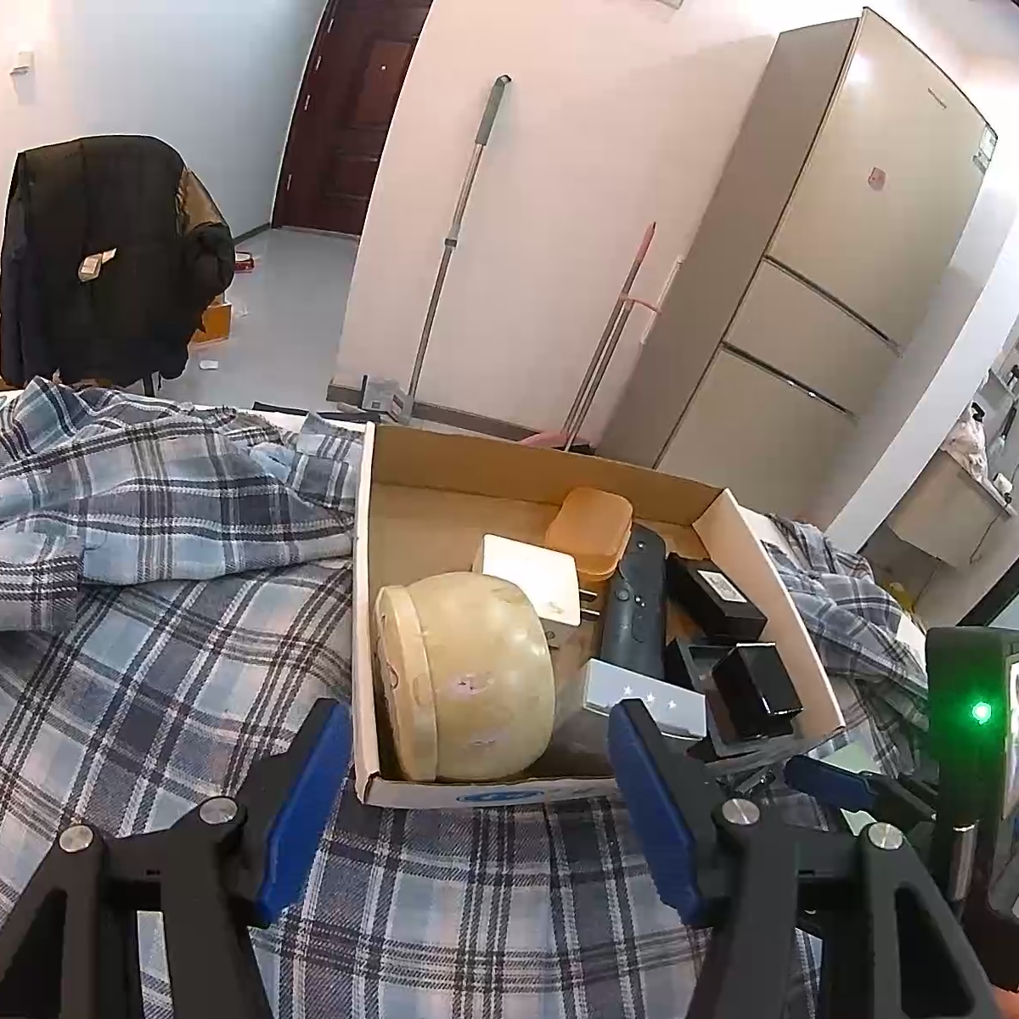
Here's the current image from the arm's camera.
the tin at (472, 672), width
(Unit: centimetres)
~5.0 centimetres.
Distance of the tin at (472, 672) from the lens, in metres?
~0.147 metres.
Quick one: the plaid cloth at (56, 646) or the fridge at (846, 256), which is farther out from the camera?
The fridge.
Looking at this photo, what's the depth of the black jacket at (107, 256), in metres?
~0.803 metres.
